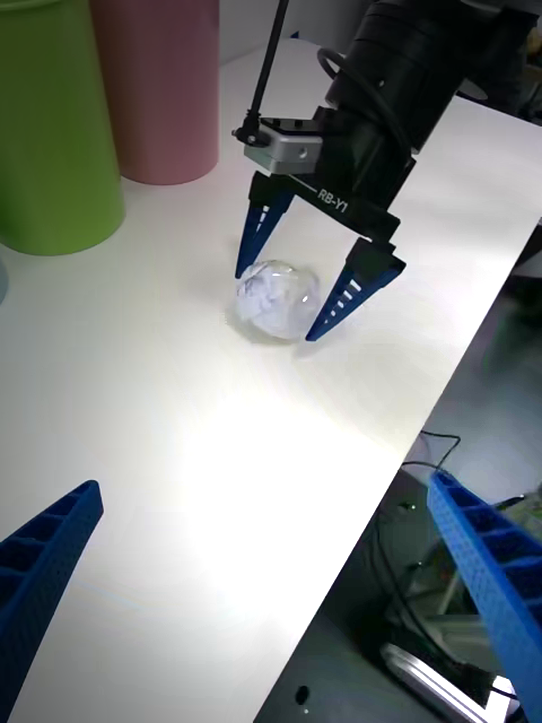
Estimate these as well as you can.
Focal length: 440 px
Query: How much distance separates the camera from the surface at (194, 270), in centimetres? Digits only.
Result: 48.5
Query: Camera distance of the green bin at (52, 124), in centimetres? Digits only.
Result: 37.6
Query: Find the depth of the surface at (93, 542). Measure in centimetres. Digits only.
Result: 31.9
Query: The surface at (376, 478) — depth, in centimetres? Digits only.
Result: 36.1
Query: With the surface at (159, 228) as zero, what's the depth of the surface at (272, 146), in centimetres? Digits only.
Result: -24.0
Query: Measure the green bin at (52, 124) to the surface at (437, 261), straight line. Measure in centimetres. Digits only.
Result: 42.4
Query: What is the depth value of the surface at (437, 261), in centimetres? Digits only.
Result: 53.0
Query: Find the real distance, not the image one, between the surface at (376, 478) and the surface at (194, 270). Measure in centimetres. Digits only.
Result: 28.7
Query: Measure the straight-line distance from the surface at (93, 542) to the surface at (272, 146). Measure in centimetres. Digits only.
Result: 30.0
